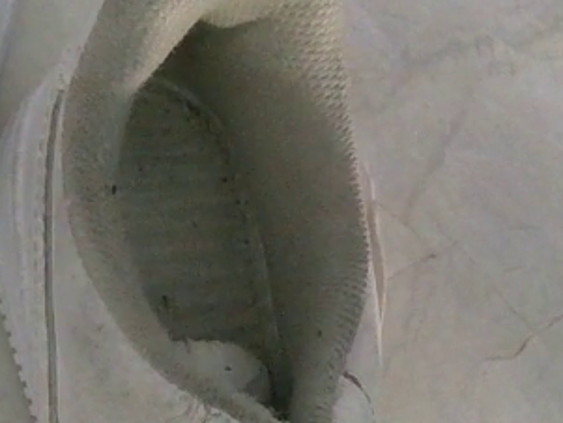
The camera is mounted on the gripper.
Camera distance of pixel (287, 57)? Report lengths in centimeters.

15.5

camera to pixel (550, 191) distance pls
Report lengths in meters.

0.324

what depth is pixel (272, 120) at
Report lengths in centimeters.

17.0

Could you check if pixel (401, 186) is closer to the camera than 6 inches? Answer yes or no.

No.

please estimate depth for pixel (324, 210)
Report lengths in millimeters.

171

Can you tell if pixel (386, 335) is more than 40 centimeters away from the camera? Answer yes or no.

No.

